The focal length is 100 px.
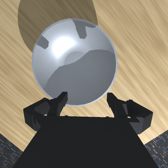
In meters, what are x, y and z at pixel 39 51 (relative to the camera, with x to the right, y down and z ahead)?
(-0.083, -0.060, 0.184)

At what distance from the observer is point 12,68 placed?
0.786 feet

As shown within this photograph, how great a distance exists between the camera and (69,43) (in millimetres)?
206

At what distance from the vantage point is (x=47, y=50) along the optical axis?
0.20 meters

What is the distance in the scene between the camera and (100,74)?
0.21 m

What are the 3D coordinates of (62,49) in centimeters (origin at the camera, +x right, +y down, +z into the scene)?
(-4.6, -7.4, 21.2)

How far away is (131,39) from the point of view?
0.21 metres

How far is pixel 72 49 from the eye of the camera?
21.4 centimetres

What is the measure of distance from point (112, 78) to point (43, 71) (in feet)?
0.45

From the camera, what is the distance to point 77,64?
0.22 m

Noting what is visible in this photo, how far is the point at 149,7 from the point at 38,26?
8.95 inches

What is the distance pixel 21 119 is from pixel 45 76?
0.16 metres

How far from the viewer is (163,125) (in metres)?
0.25

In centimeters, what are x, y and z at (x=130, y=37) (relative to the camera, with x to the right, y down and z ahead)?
(9.8, -9.7, 20.6)

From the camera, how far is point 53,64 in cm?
21.7
